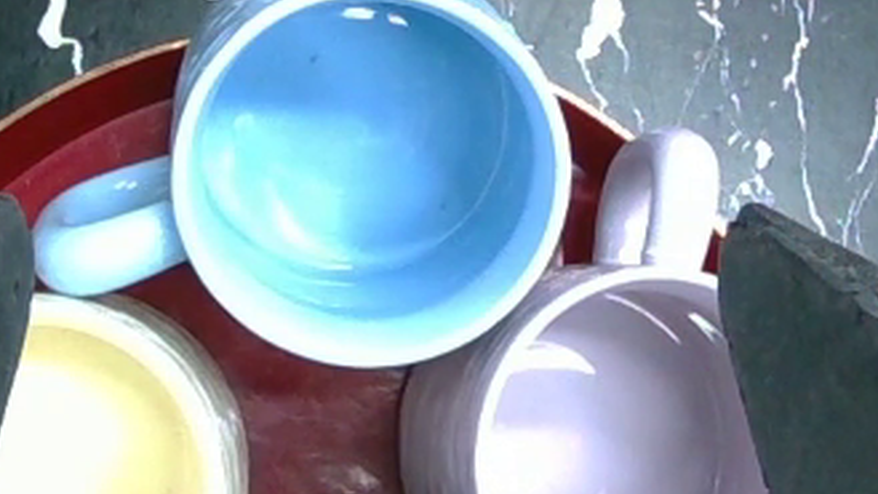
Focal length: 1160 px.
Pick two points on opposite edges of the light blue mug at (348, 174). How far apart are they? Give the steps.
Actual span ≈ 9.1 cm
Edge pixels: (232, 316), (489, 5)
Span in pixels = √((489 - 232)² + (316 - 5)²) = 403 px
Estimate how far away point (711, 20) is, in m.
0.390
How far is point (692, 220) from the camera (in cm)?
28.9
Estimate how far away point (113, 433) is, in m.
0.256
